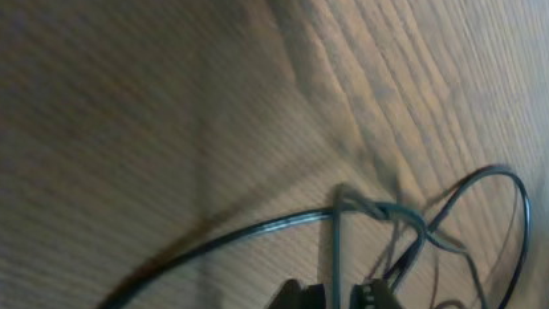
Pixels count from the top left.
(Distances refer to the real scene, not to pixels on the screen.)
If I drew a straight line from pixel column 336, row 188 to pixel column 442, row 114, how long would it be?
86 millimetres

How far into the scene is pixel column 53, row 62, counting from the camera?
125 millimetres

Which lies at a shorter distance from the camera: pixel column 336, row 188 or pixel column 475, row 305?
Pixel column 336, row 188

